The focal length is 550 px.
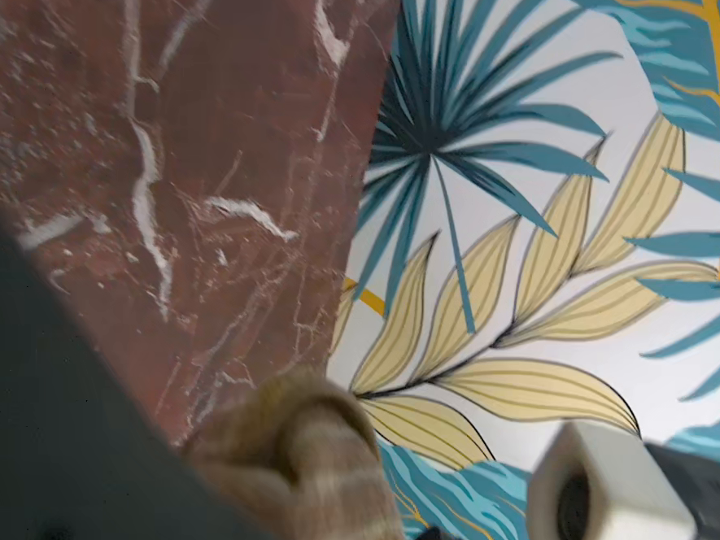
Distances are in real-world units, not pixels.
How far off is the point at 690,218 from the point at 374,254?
33.8 cm

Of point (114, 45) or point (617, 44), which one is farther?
point (617, 44)

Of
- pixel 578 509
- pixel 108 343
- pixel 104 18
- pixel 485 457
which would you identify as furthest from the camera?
pixel 485 457

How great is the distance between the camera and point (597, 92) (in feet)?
1.829

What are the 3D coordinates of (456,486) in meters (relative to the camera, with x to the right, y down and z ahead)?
(0.115, 0.241, 0.634)

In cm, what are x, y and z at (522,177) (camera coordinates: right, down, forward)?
(17.8, -9.3, 58.8)

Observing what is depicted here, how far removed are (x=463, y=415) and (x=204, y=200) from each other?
40.2cm

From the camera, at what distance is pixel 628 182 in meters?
0.548

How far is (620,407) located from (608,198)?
8.04 inches

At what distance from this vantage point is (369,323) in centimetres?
66.8

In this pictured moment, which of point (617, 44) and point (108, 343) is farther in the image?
point (617, 44)

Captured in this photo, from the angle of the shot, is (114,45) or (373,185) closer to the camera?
(114,45)

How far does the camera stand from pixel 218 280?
1.271 feet

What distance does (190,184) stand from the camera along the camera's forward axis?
1.113ft

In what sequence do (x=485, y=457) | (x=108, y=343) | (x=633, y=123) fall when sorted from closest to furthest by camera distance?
1. (x=108, y=343)
2. (x=633, y=123)
3. (x=485, y=457)

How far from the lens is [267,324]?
465mm

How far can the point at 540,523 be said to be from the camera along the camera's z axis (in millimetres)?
136

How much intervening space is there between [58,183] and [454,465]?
517mm

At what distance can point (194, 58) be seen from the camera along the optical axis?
31.9 cm

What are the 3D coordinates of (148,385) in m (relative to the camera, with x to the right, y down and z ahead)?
(-0.130, 0.068, 0.346)

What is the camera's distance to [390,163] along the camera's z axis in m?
0.648

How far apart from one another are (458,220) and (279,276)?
243 millimetres

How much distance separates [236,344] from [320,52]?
0.741 feet
